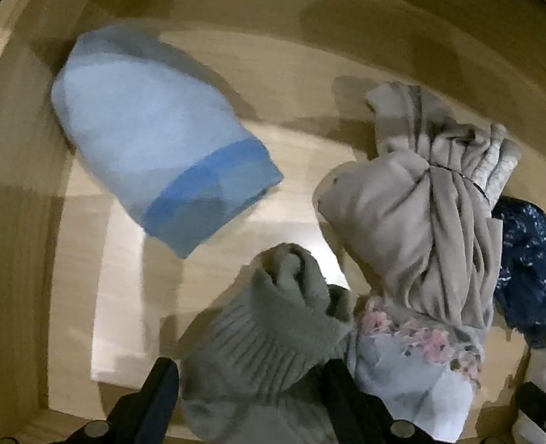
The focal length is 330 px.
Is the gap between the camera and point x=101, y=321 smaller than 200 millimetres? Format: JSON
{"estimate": true}
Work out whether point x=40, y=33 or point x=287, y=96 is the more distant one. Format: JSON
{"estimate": "point x=287, y=96"}
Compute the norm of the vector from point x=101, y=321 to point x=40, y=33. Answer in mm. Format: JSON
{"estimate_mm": 130}
